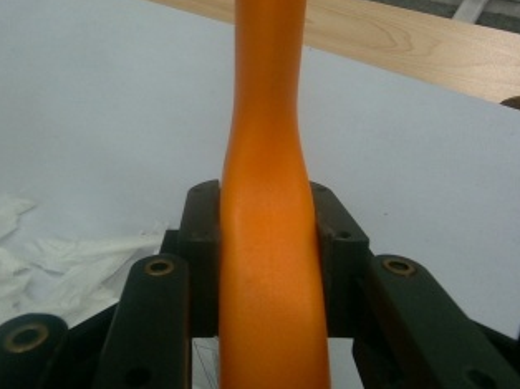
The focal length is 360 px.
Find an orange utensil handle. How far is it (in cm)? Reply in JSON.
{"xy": [272, 307], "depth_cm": 7.1}
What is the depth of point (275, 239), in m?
0.08
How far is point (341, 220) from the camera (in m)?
0.08
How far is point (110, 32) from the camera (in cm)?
28.9
